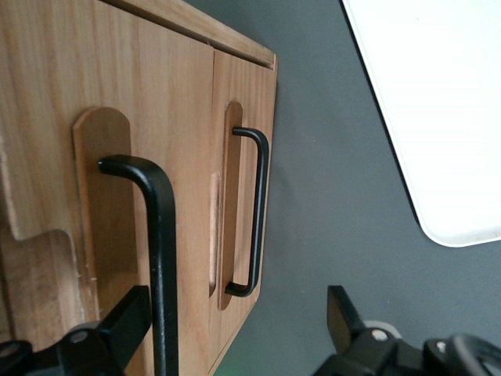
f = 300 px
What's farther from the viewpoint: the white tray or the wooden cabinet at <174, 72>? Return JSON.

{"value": "white tray"}

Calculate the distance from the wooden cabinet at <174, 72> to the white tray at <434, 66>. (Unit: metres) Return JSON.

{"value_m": 0.274}

